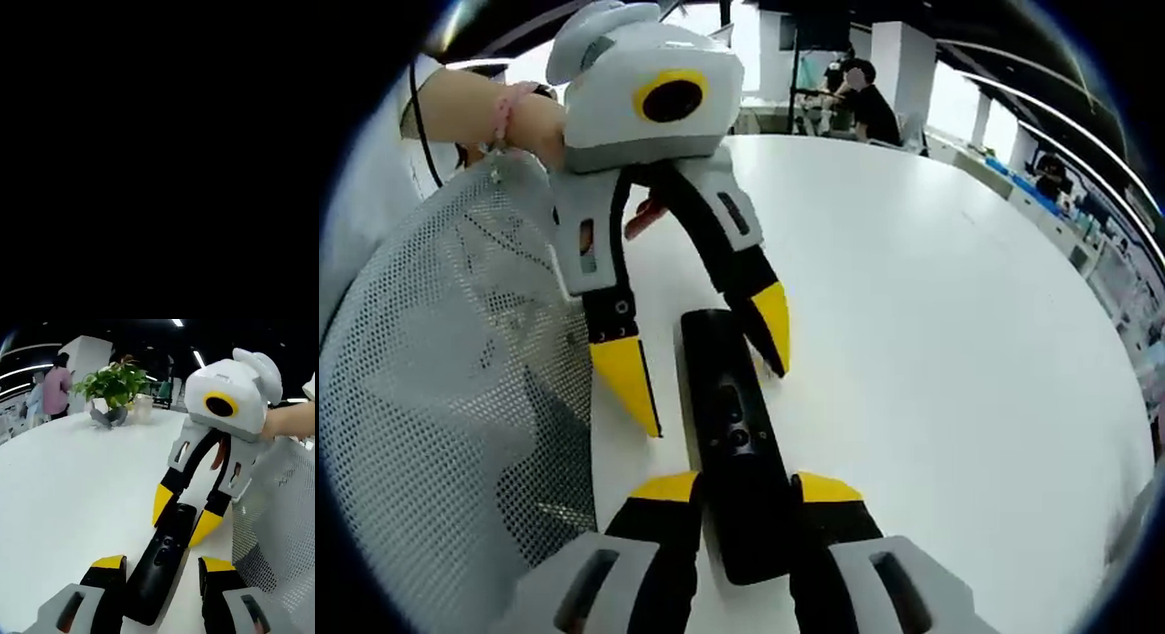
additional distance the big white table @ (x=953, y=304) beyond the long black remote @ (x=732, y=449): 8.7 cm
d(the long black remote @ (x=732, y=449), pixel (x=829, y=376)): 7.8 cm
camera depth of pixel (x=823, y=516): 7.0 cm
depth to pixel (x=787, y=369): 15.6 cm
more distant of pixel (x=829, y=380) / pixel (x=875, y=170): pixel (x=875, y=170)
